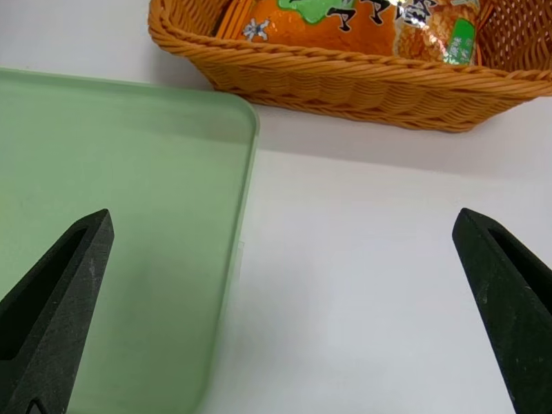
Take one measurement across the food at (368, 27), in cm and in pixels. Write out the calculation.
Actual size ≈ 19.5 cm
Edge pixels: (219, 27), (475, 27)
Size in pixels = 475 - 219 = 256 px
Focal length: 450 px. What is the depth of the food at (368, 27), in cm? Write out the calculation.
Distance from the camera = focal length * actual size / size in pixels = 450 * 19.5 / 256 = 34.3 cm
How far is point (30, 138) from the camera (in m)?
0.374
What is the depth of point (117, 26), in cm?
43.5
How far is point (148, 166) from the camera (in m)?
0.360
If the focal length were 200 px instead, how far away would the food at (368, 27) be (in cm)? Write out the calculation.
Distance from the camera = focal length * actual size / size in pixels = 200 * 19.5 / 256 = 15.2 cm
